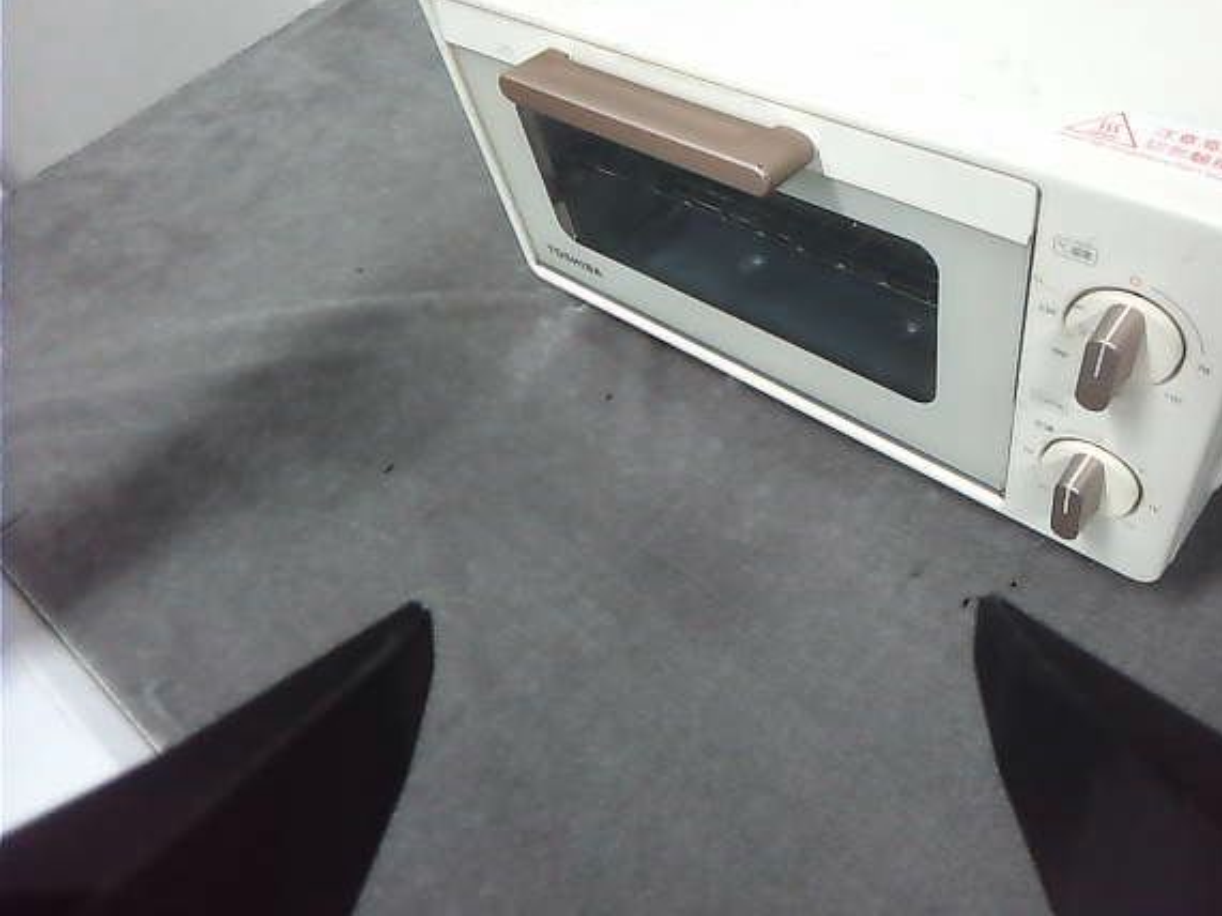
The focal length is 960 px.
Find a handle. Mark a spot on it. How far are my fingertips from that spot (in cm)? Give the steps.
Where the fingertips would meet: pixel (709, 631), depth ≈ 12.3 cm
Handle: pixel (743, 155), depth ≈ 33.0 cm
Forward = object depth - fingertip depth = 33.0 - 12.3 = 20.7 cm
Right of the fingertips ≈ 1.3 cm
Down from the fingertips ≈ -11.3 cm
Distance = √(forward² + right² + down²) = √(20.7² + 1.3² + (-11.3)²) = 23.6 cm
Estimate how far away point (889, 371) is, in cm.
41.3
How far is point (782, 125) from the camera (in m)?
0.336
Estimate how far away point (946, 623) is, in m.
0.409
